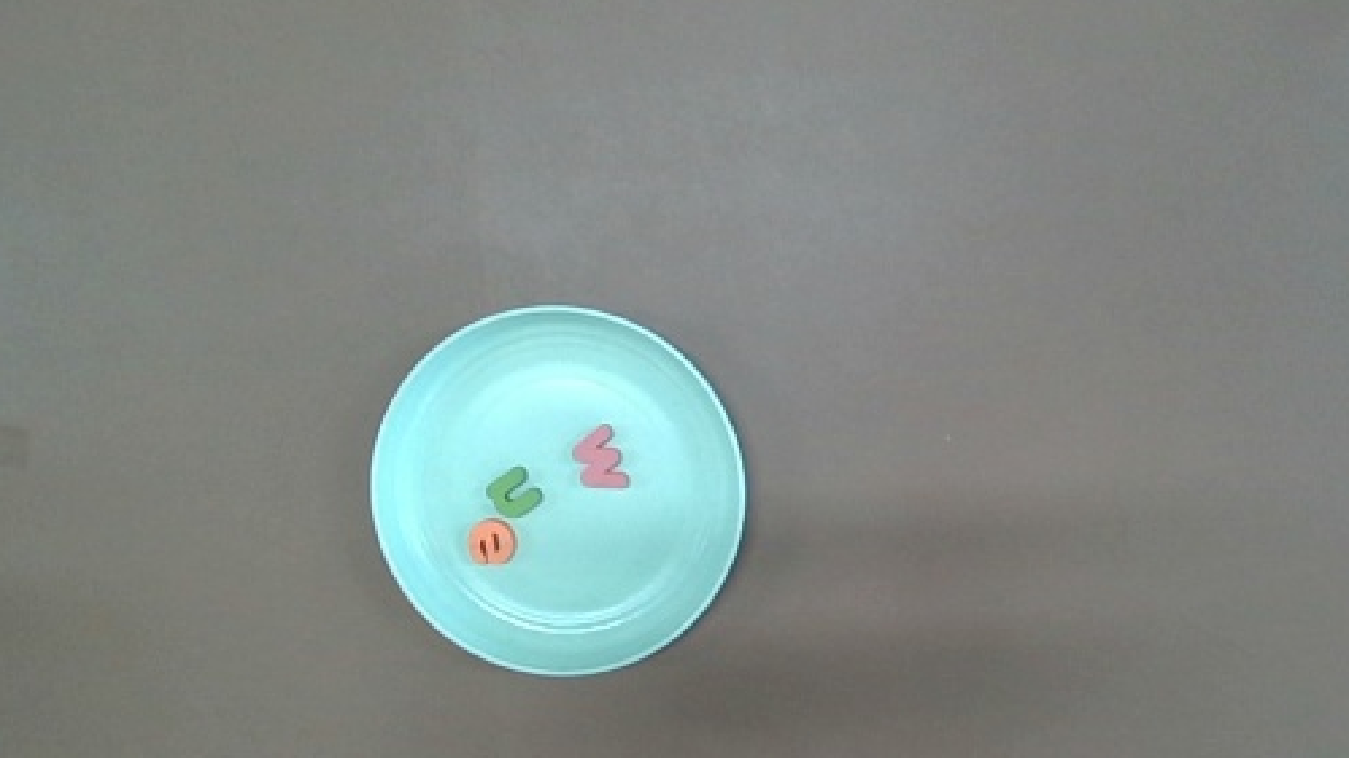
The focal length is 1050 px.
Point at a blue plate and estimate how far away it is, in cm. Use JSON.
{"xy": [554, 457], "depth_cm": 57.0}
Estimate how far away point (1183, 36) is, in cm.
53.8
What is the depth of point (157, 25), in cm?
55.1
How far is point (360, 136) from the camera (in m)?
0.56
